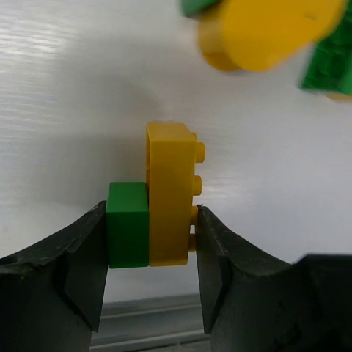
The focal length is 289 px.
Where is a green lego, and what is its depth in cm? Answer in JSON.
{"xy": [127, 231], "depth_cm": 13.0}
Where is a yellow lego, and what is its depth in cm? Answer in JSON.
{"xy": [171, 191], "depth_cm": 12.4}
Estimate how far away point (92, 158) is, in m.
0.157
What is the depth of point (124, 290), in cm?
19.4
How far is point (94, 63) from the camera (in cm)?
14.2
